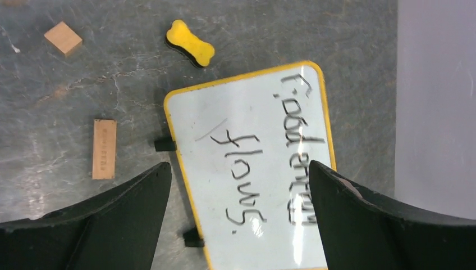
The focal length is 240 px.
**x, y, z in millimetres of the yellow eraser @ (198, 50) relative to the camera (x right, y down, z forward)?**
(-63, -126, 357)

